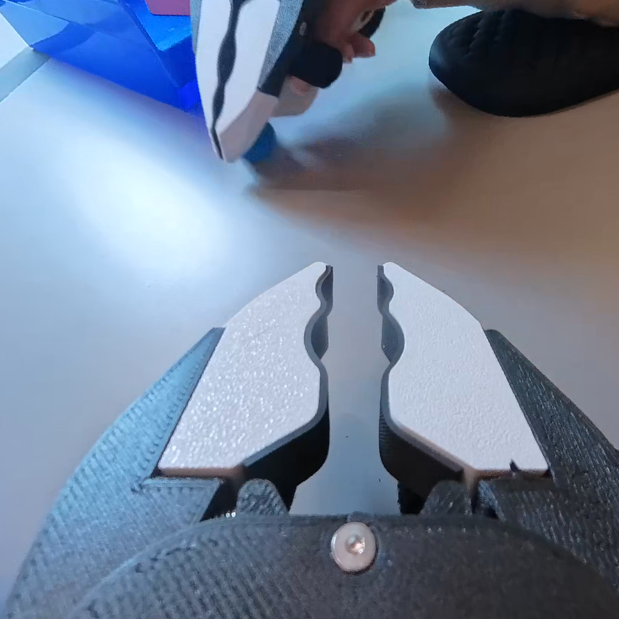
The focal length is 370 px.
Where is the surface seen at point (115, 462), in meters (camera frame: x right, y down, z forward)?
(-0.032, 0.026, 0.070)

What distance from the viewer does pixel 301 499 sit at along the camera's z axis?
0.148 m

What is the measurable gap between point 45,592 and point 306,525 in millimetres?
34

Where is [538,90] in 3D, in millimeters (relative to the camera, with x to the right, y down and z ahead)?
(152, -145, 221)

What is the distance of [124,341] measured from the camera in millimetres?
205

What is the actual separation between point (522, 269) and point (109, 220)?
253mm

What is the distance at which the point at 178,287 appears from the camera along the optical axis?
217 mm

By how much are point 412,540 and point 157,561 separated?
33 millimetres

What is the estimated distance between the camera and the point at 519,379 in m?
0.076

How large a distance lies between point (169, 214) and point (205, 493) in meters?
0.219

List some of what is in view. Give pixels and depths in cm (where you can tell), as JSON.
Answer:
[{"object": "blue pillar", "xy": [261, 148]}, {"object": "bin", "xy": [72, 8], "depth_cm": 28.7}]

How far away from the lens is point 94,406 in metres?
0.189

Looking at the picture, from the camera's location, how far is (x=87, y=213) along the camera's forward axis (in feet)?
0.872

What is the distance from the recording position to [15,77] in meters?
0.400

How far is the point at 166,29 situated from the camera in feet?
1.306
